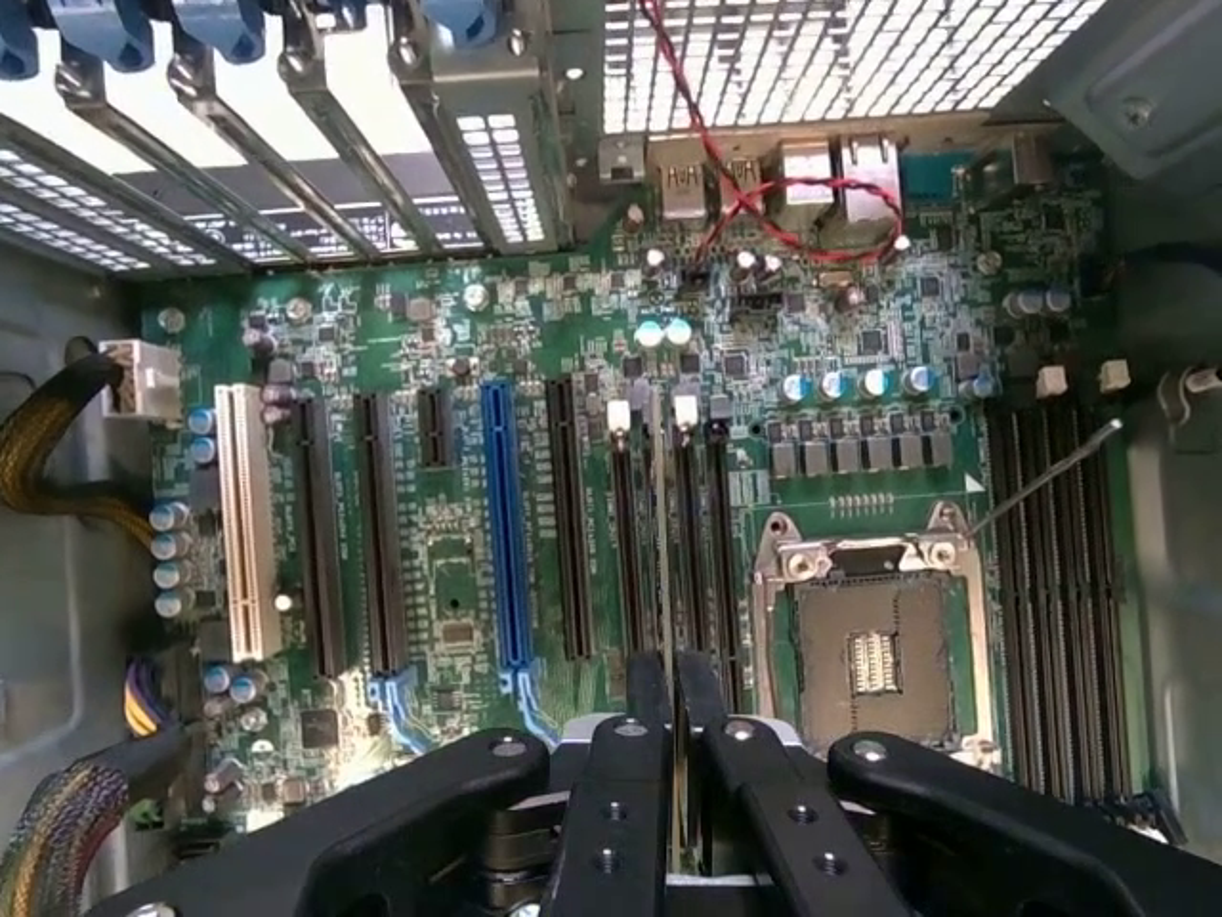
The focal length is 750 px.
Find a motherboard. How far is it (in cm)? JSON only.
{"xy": [461, 486], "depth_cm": 24.8}
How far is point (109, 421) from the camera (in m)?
0.234
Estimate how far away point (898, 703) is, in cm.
24.6
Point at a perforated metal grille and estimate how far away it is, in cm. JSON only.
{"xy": [766, 62], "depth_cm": 17.7}
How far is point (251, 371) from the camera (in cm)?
24.6
